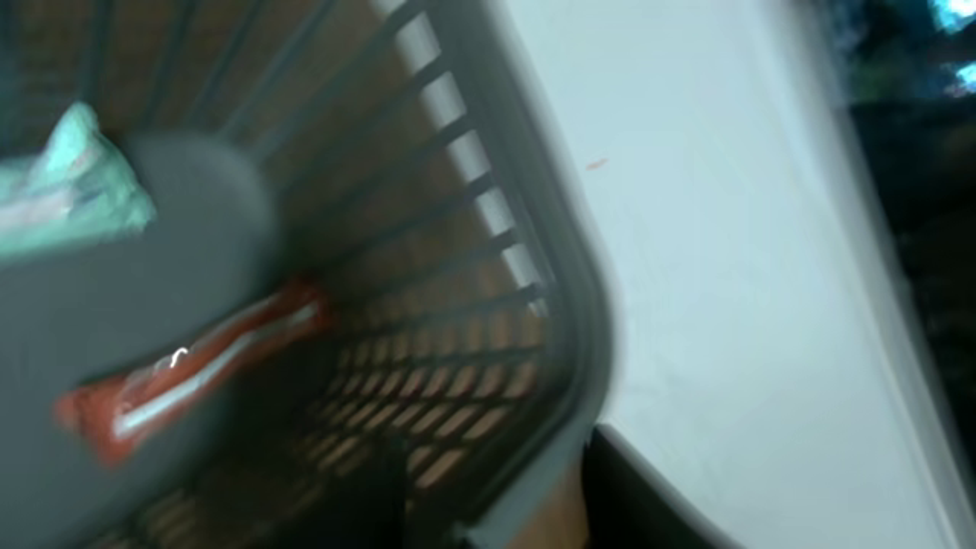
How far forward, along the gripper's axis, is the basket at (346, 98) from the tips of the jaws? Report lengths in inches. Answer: approximately 10.5 inches
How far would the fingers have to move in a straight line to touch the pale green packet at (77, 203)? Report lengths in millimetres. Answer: approximately 325 millimetres
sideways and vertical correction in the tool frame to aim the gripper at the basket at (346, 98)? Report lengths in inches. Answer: left 3.7 inches, up 1.4 inches
